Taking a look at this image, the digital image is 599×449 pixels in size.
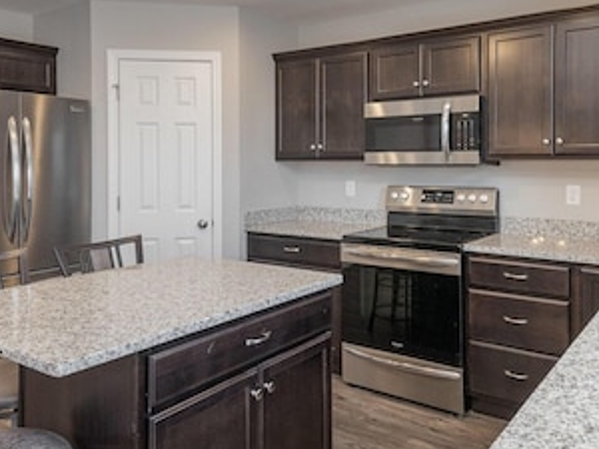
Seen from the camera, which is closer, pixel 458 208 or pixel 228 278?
pixel 228 278

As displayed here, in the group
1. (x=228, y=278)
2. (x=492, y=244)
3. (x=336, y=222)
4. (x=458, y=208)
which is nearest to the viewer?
(x=228, y=278)

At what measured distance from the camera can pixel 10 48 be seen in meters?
3.78

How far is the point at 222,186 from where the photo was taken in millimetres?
4025

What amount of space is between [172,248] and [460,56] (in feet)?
7.54

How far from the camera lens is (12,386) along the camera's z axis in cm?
199

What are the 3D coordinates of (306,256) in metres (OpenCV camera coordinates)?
(0.06, 0.20, 3.85)

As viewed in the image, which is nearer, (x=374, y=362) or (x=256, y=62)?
(x=374, y=362)

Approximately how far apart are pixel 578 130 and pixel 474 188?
82cm

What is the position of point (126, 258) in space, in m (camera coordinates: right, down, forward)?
(-1.14, 0.21, 3.90)

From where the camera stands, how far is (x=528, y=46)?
3.13 m

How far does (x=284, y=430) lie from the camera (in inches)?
83.9

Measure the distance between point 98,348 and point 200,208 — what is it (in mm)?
2600

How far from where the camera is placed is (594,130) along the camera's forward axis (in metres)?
2.96

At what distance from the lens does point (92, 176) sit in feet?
12.7

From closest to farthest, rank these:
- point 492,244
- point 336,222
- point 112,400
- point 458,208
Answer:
1. point 112,400
2. point 492,244
3. point 458,208
4. point 336,222

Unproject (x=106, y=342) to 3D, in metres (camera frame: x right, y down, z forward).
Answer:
(-0.49, 0.29, 1.53)

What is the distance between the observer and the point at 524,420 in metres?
1.02

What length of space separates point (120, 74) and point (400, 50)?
1.89 m

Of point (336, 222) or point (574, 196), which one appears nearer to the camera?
point (574, 196)

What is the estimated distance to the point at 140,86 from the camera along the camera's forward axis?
390 cm

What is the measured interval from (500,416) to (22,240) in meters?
2.87

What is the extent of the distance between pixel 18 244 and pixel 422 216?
251 cm
